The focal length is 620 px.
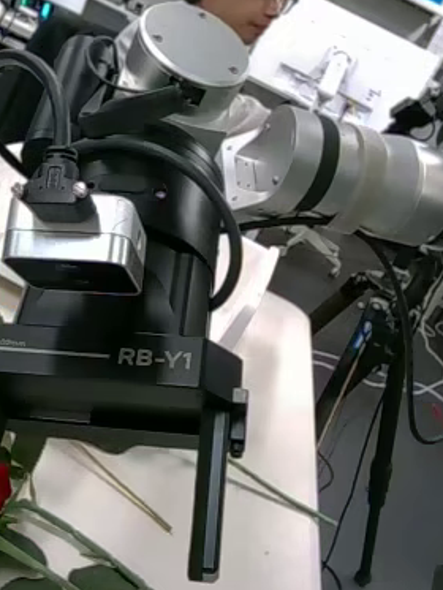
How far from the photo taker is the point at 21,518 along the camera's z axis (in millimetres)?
439

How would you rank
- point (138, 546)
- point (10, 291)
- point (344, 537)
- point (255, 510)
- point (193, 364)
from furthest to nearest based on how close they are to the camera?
point (344, 537) > point (10, 291) > point (255, 510) > point (138, 546) > point (193, 364)

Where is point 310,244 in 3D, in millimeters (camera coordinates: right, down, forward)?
(589, -338, 4143)

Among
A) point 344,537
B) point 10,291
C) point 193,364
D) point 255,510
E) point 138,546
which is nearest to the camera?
point 193,364

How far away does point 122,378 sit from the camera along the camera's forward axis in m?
0.223

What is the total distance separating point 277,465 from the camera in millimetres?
642

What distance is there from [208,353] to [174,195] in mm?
77

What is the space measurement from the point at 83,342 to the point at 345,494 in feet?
6.508

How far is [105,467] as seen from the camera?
524 millimetres

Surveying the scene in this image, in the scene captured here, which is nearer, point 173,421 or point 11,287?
point 173,421

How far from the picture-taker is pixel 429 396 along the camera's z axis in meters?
3.064

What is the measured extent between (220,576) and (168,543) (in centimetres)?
4.7

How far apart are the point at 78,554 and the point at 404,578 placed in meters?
1.679

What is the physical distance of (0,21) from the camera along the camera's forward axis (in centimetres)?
201.8

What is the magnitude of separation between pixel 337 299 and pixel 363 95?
1603 millimetres

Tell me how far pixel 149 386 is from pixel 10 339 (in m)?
0.059

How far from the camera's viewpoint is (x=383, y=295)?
1.285 meters

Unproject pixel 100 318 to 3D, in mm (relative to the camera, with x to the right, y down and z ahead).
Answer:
(-46, 9, 235)

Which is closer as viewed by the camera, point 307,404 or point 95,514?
point 95,514

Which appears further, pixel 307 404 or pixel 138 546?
pixel 307 404

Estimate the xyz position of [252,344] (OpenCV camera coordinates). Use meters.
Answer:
(0.042, 0.068, 0.868)

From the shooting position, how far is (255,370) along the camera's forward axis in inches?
31.56

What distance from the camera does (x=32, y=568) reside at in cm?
40.0
